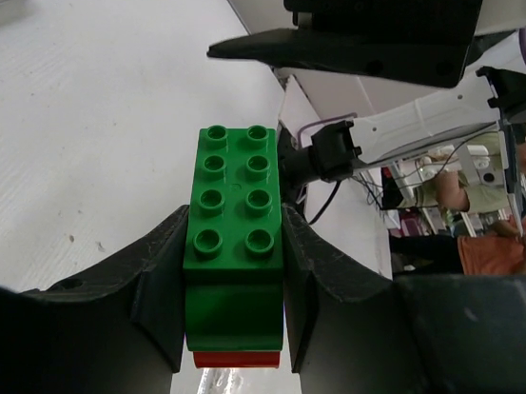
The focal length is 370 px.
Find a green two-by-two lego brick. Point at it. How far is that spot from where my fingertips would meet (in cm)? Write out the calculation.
Where the fingertips would meet: at (235, 214), depth ≈ 14.9 cm
Green two-by-two lego brick: at (233, 256), depth ≈ 11.4 cm
Ahead = object depth - fingertip depth = 11.4 - 14.9 = -3.5 cm
Right of the fingertips ≈ 0.1 cm
Down from the fingertips ≈ 0.9 cm
Total distance = √(ahead² + right² + down²) = √((-3.5)² + 0.1² + 0.9²) = 3.6 cm
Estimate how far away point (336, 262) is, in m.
0.088
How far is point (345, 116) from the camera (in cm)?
91.7
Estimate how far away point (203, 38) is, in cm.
58.9
